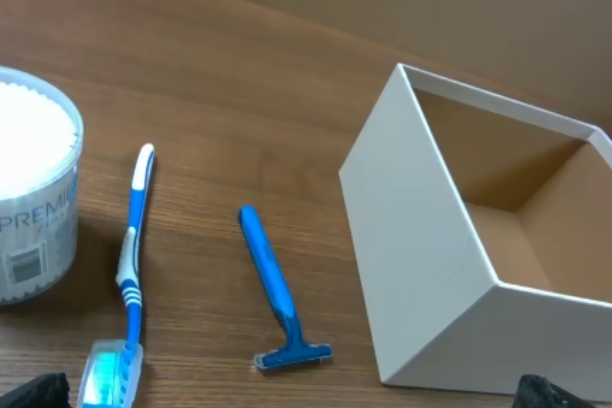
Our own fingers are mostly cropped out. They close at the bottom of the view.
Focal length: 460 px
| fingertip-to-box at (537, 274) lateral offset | Right by 20.6 cm. |
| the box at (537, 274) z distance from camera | 38.6 cm. |
